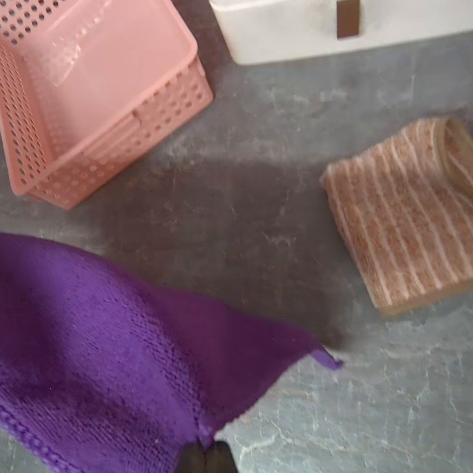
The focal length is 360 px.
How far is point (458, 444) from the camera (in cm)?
27.9
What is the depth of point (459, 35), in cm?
35.0
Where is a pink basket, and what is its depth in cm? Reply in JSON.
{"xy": [85, 39], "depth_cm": 55.0}
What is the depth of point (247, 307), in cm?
36.5
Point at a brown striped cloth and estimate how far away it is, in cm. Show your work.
Pixel: (417, 198)
Edge pixels: (389, 138), (461, 290)
Span in the image = √((461 - 389)² + (290 - 138)²) = 168 px
True span ≈ 13.7 cm
Distance from the camera = focal length · true span / span in the image = 360 · 13.7 / 168 = 29.4 cm
